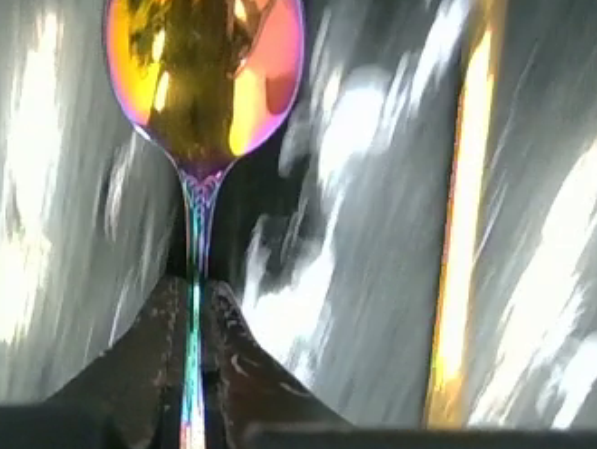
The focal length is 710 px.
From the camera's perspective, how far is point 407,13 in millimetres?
130

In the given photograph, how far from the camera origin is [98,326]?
15.1 centimetres

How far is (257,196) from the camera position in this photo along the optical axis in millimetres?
142

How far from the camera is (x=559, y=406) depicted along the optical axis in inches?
6.74

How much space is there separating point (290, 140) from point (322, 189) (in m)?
0.012

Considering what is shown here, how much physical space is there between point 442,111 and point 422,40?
0.014 meters

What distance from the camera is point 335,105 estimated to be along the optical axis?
13.6 cm

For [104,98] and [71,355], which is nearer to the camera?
[104,98]

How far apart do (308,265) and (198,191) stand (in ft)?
0.102

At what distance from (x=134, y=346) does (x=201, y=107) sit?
4.4cm

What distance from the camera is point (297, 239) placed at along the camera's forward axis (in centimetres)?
14.7

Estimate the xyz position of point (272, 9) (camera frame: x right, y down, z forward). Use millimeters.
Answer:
(-4, -35, 115)

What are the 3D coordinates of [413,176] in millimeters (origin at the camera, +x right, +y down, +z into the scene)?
(22, -10, 143)

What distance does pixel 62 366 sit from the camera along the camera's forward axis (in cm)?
15.5

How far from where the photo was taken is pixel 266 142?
0.137 m

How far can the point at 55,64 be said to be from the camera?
12.7 centimetres

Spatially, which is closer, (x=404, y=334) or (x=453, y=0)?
(x=453, y=0)

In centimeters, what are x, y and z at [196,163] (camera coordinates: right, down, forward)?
(-1.9, -1.1, 12.6)

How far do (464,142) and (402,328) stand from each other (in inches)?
1.72

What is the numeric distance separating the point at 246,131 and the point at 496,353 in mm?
79

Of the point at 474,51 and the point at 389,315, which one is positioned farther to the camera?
the point at 389,315
